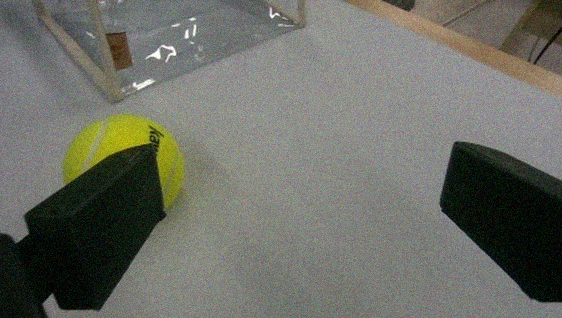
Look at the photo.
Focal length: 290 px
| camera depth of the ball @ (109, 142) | 15.4 cm. |
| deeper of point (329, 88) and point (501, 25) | Point (501, 25). |
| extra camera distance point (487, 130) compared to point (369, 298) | 9.8 cm. |
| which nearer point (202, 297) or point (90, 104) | Point (202, 297). |
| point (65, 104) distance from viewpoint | 26.1 cm. |
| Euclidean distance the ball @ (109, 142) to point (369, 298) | 17.3 cm. |
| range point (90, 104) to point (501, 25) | 245.4 cm. |
